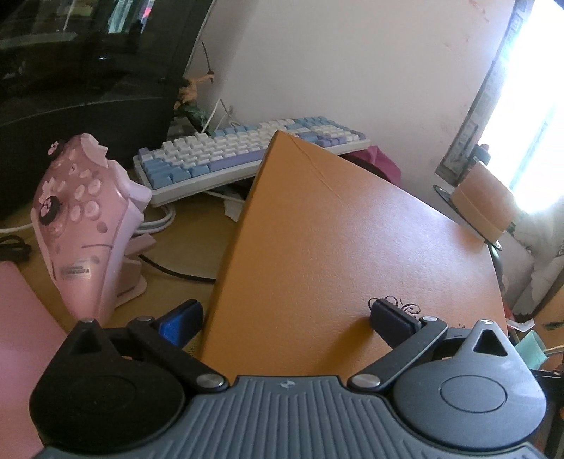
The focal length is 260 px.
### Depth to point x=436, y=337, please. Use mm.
Estimated at 81 mm.

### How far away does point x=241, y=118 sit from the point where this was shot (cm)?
Its depth is about 56.3 cm.

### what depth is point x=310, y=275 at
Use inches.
Somewhere near 5.6 in.

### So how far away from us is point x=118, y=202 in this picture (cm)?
Approximately 13.0 cm.

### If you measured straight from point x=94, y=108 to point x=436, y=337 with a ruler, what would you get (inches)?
Looks like 14.1 in.

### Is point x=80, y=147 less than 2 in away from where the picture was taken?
No.

